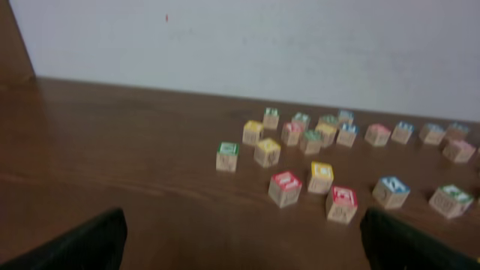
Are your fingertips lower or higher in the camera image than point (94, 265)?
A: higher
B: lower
A
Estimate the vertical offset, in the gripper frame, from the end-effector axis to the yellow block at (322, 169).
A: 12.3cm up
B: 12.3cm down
B
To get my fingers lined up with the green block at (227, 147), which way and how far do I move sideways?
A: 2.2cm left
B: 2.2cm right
A
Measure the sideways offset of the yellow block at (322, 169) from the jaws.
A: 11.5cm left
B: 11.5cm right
B
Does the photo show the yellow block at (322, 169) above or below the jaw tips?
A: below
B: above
B
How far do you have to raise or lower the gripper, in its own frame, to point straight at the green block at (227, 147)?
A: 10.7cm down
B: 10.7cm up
A
